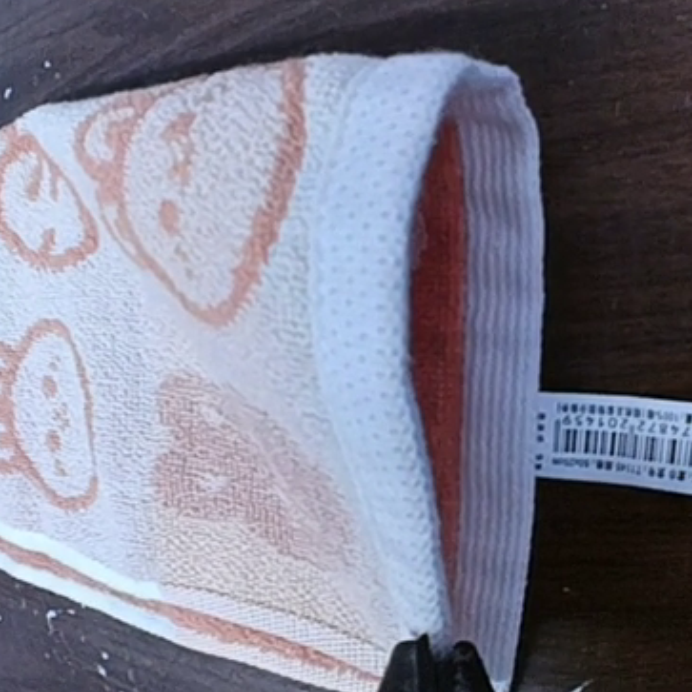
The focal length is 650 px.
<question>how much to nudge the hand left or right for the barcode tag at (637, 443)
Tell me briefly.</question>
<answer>1.3 in right, roughly.</answer>
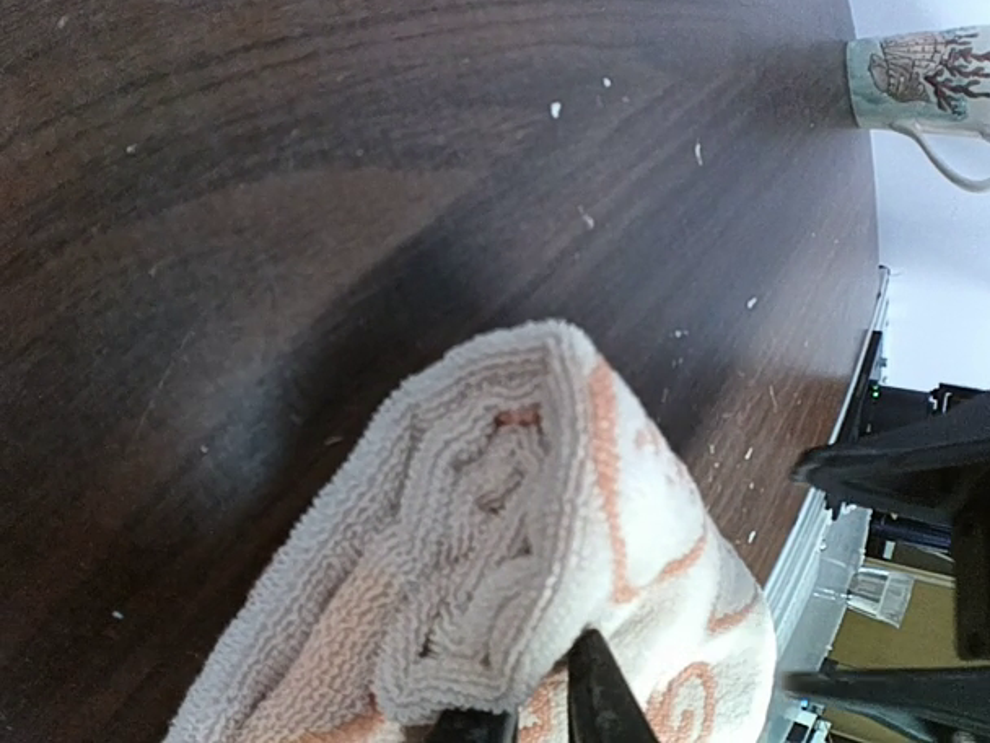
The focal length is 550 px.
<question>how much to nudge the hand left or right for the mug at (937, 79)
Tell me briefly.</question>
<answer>11.2 in right, roughly.</answer>
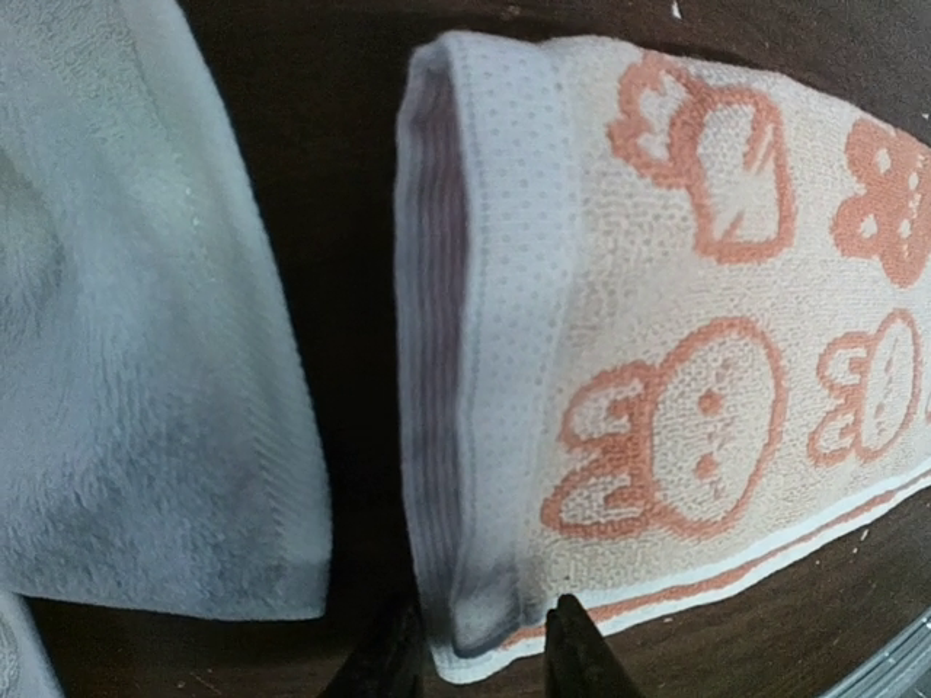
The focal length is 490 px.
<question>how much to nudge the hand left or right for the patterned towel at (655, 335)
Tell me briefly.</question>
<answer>1.3 in right, roughly.</answer>
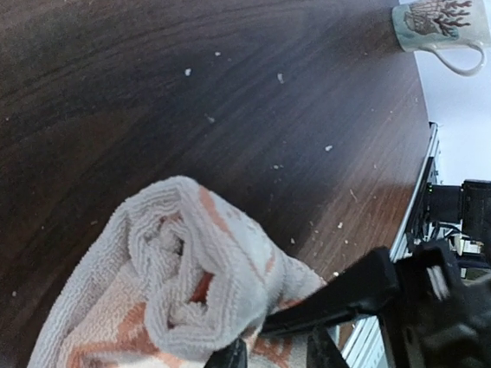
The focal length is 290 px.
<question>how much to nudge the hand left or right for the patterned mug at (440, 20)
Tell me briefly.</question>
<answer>8.7 in right, roughly.</answer>
